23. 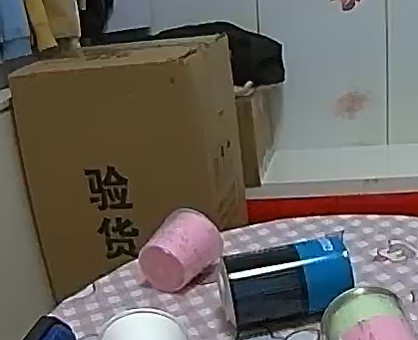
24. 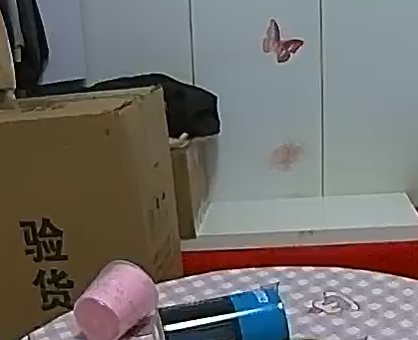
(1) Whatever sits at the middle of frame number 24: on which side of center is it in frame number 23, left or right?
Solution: right
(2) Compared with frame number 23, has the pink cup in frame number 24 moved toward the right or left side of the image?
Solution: left
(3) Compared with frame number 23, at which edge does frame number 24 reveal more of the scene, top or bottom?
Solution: top
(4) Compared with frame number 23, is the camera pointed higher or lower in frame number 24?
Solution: higher
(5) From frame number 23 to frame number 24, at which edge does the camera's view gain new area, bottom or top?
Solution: top
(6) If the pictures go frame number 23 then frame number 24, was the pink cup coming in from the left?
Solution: no
